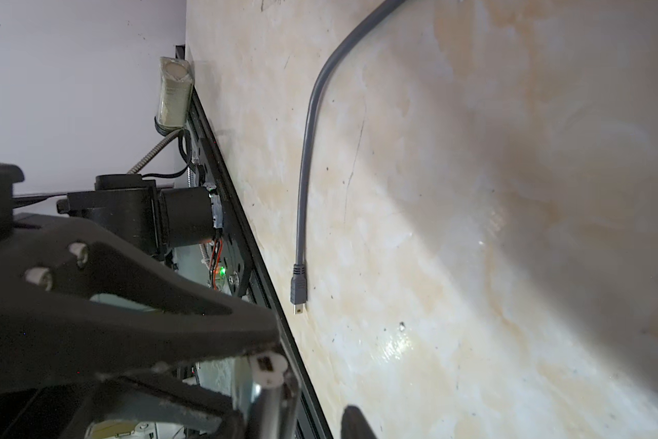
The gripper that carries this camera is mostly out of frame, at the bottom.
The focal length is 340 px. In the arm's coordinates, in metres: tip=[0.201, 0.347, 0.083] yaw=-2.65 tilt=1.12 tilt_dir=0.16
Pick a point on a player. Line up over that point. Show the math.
Player: at (265, 433)
Going straight down, the gripper lands at: (473, 364)
Gap right in the image ≈ 0.001 m
Gap up in the image ≈ 0.003 m
Image right, in the arm's axes = (cos(yaw), sin(yaw)) = (cos(-2.65), sin(-2.65)) = (-0.882, -0.472)
Image up, in the arm's axes = (-sin(yaw), cos(yaw)) = (0.472, -0.882)
Move = gap right × image right + gap up × image up = 0.001 × (-0.882, -0.472) + 0.003 × (0.472, -0.882) = (0.001, -0.003) m
Goal = tip + move = (0.201, 0.347) + (0.001, -0.003) = (0.202, 0.344) m
Distance to move = √(0.001² + (-0.003)²) = 0.003 m
Lined up before moving (within 0.02 m)? 0.003 < 0.02, so yes
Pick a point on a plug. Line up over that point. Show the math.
Plug: at (299, 295)
Going straight down, the gripper lands at: (473, 364)
Gap right in the image ≈ -0.131 m
Gap up in the image ≈ -0.015 m, ignoring height (the point only appears above the landing spot because of the viewpoint)
Image right, in the arm's axes = (cos(yaw), sin(yaw)) = (cos(-2.65), sin(-2.65)) = (-0.882, -0.472)
Image up, in the arm's axes = (-sin(yaw), cos(yaw)) = (0.472, -0.882)
Move = gap right × image right + gap up × image up = -0.131 × (-0.882, -0.472) + (-0.015) × (0.472, -0.882) = (0.108, 0.075) m
Goal = tip + move = (0.201, 0.347) + (0.108, 0.075) = (0.309, 0.422) m
Distance to move = √(0.108² + 0.075²) = 0.131 m
Lined up before moving (within 0.02 m)? 0.131 ≥ 0.02, so no
